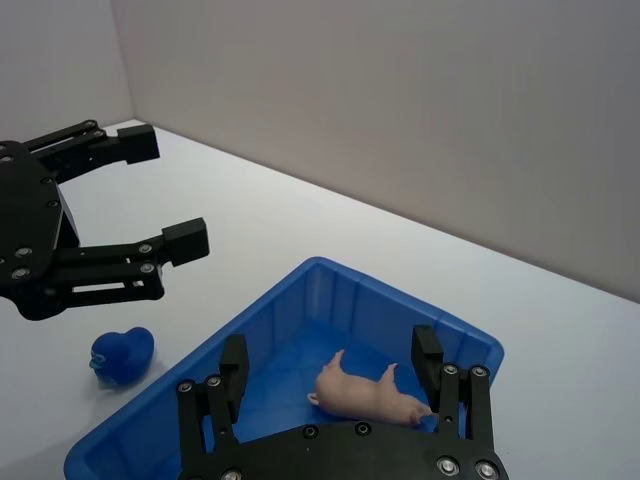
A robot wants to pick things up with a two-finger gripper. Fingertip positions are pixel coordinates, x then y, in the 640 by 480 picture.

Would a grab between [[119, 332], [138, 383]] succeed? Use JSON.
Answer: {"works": true}

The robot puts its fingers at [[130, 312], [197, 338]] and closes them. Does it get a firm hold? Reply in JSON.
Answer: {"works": false, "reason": "misses"}

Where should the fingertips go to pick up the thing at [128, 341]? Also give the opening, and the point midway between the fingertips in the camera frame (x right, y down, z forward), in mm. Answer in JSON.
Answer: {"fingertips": [[72, 380], [174, 341]], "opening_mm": 81, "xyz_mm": [-160, 100, 328]}

